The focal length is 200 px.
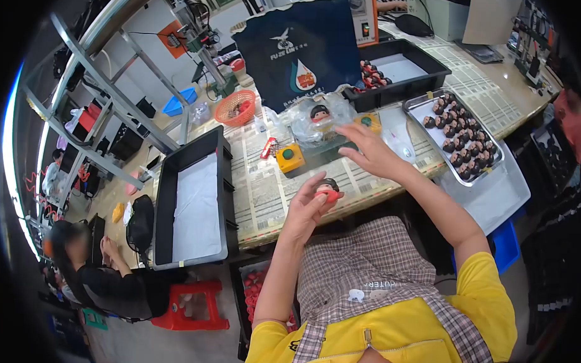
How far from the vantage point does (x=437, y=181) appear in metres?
0.489

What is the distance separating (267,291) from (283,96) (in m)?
0.392

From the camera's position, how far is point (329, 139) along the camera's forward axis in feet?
1.627

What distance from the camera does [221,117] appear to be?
2.499ft

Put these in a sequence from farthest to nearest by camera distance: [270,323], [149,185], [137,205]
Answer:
[149,185], [137,205], [270,323]

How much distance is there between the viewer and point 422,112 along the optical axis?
0.508 meters

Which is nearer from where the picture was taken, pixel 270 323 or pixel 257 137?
pixel 270 323

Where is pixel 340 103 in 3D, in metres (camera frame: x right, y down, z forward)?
(0.142, -0.224, 0.515)

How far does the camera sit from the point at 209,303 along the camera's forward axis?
3.586 ft

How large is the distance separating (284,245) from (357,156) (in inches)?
8.55

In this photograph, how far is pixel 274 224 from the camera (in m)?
0.510

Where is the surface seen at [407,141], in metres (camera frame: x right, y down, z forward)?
(0.333, -0.115, 0.477)

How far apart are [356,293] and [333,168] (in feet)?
1.081

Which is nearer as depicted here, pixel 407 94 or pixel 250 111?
pixel 407 94

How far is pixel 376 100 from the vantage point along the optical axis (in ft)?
1.726

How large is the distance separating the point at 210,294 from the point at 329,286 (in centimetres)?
104.2

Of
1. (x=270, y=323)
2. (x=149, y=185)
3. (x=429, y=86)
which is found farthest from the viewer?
(x=149, y=185)

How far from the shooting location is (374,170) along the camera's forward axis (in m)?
0.322

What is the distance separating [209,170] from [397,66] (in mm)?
892

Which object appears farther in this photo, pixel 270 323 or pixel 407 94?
pixel 407 94

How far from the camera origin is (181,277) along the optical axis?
1.115 meters

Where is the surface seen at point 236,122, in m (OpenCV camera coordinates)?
(-0.211, -0.230, 0.716)

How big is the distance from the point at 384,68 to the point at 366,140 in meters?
0.585
